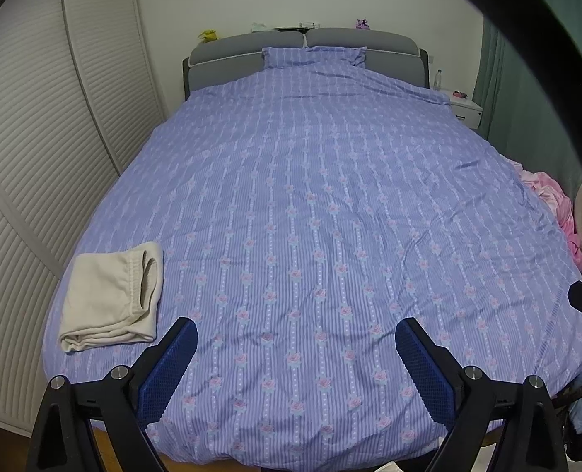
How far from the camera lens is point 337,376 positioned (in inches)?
13.47

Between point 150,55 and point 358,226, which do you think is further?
point 150,55

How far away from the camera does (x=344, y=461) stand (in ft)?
0.877

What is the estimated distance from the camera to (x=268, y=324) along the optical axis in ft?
1.313

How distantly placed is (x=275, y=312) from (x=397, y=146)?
26.72 inches

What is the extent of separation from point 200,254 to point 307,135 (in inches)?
21.68

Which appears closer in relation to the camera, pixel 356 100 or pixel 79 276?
pixel 79 276

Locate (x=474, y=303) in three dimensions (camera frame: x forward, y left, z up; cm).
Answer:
(38.8, -35.4, -12.5)

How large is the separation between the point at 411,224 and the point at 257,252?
0.340m

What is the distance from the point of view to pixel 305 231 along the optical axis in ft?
1.729

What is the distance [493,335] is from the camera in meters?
0.341

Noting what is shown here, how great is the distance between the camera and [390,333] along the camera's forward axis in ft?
1.212

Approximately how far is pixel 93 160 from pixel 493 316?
6.514 feet

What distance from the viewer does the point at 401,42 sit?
4.484 feet

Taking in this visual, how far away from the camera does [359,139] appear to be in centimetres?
79.4

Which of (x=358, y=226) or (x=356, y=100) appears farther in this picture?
(x=356, y=100)

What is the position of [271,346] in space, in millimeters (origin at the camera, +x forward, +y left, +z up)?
(379, 31, -176)

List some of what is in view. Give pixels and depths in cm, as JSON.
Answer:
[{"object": "matching pillow", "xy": [314, 56], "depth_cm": 137.9}, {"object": "bed", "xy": [320, 216], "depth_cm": 55.4}]
